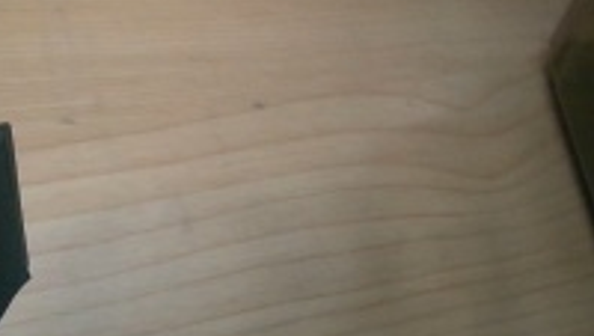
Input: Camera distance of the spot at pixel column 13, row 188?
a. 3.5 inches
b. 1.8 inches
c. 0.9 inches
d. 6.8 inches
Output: a.
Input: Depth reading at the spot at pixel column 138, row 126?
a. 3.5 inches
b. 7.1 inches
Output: b.
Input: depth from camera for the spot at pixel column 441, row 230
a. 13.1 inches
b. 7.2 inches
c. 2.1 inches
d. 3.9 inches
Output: b.
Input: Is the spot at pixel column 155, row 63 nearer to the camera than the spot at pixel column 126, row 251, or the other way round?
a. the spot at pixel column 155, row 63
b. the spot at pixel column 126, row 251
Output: b.
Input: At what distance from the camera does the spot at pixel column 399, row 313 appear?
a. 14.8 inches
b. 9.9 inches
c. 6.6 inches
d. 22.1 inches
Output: c.
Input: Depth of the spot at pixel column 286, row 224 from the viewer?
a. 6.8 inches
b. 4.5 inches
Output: a.
